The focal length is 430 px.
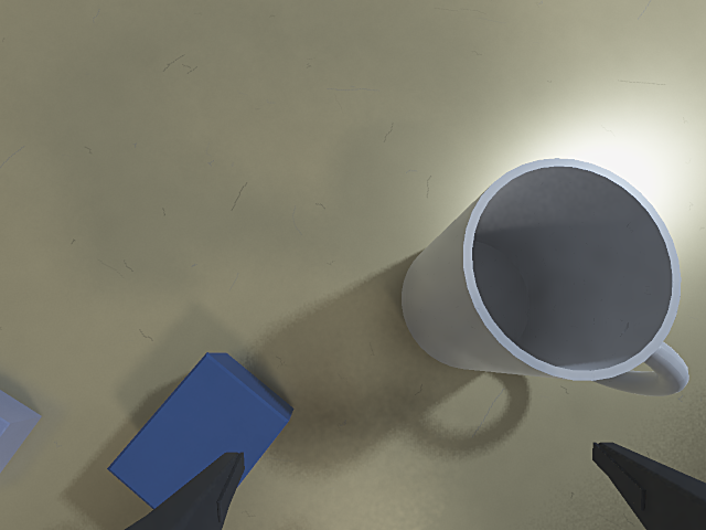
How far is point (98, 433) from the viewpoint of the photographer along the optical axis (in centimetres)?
21.1

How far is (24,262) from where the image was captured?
0.736 feet

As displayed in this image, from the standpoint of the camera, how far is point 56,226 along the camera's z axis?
0.229 m

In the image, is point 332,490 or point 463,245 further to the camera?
point 332,490

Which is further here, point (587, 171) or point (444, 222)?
point (444, 222)

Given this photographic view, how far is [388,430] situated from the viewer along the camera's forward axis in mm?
222

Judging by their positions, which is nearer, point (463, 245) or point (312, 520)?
point (463, 245)

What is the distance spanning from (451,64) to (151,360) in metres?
0.247

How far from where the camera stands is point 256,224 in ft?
0.783

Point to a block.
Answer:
[202,428]

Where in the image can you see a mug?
(553, 282)

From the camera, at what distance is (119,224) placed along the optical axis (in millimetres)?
232

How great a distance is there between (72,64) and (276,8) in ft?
0.411

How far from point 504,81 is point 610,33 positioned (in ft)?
0.283

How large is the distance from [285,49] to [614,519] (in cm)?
32.2

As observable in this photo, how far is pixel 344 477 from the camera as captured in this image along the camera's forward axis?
0.216 meters

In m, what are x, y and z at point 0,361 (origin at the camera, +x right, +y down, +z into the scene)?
(-0.176, 0.048, 0.214)

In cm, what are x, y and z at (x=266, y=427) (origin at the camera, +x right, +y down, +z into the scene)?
(-3.6, 6.7, 17.7)

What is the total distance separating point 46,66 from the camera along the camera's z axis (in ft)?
0.812
